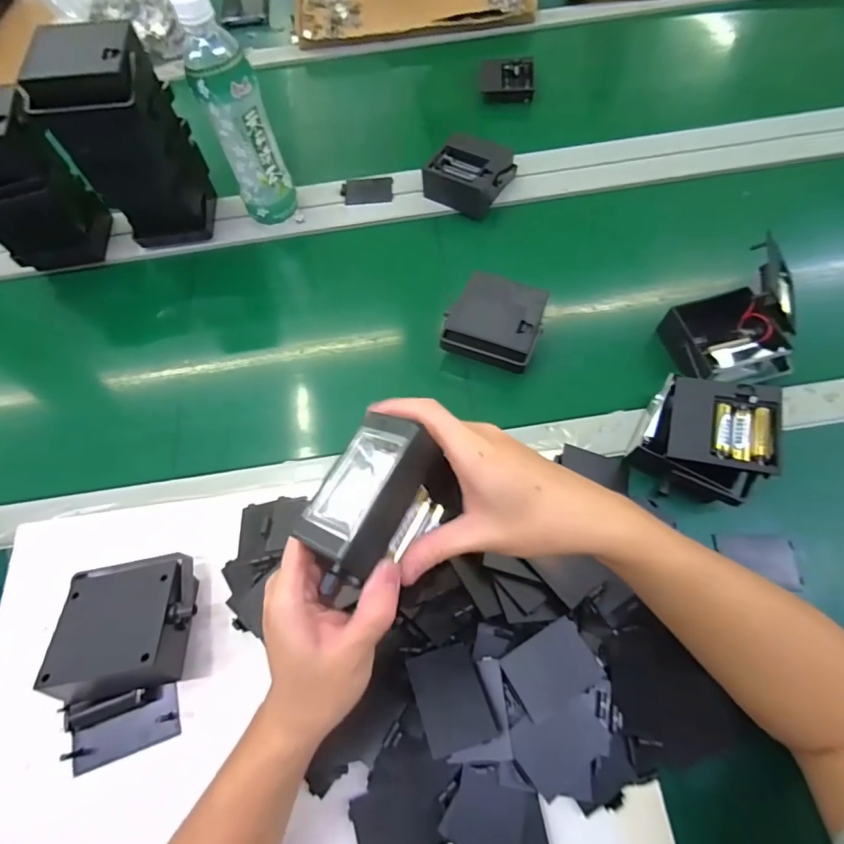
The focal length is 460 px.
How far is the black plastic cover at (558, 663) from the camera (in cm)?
33.2
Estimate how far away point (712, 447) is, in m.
0.368
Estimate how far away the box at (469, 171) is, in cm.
57.3
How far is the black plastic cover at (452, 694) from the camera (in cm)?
32.0
